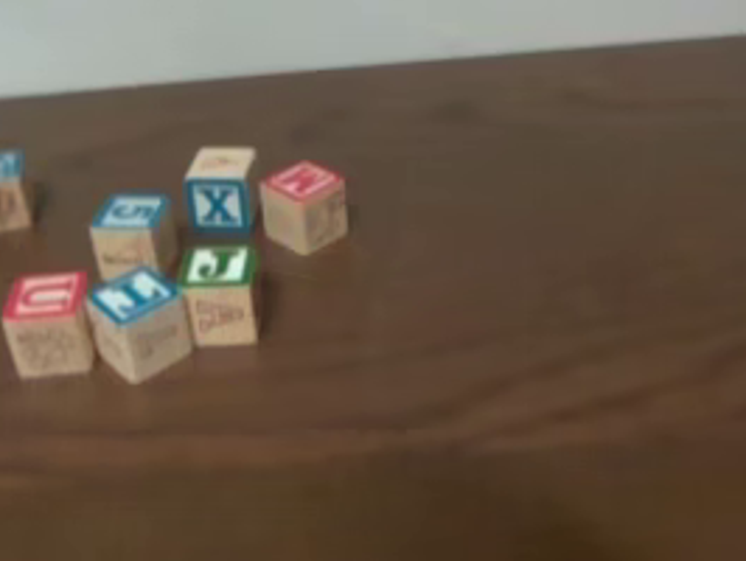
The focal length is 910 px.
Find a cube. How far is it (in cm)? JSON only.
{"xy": [133, 304], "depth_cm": 35.9}
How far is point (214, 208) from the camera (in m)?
0.450
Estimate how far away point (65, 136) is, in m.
0.565
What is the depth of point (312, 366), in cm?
36.5
